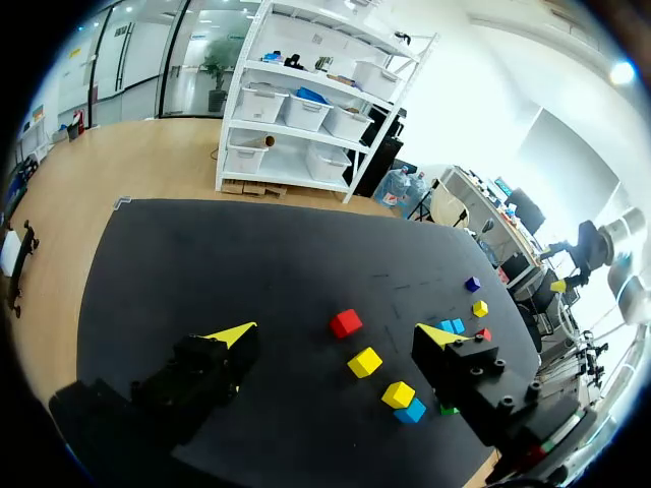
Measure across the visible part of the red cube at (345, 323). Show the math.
Physical size ≈ 4.0 cm
Endpoints: (332, 330), (358, 317)
Apparent size = √((358 - 332)² + (330 - 317)²) = 29 px
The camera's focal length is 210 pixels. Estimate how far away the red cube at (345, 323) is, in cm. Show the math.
Depth = focal length × physical size / apparent size = 210 × 4.0 / 29 = 29.0 cm
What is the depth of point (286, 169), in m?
1.57
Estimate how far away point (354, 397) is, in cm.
23.8
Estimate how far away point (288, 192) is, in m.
1.67
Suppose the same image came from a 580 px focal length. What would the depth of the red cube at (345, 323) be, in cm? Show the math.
Depth = focal length × physical size / apparent size = 580 × 4.0 / 29 = 80.0 cm
